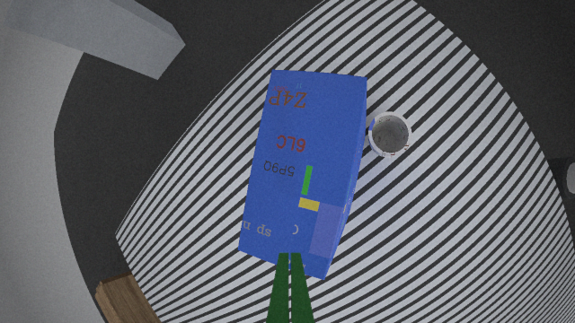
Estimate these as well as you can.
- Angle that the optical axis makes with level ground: 70 deg
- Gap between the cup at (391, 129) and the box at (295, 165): 4 mm
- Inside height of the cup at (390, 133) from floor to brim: 80 mm
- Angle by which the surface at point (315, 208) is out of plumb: 90 deg
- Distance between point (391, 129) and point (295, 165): 256 mm
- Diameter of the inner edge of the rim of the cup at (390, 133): 50 mm
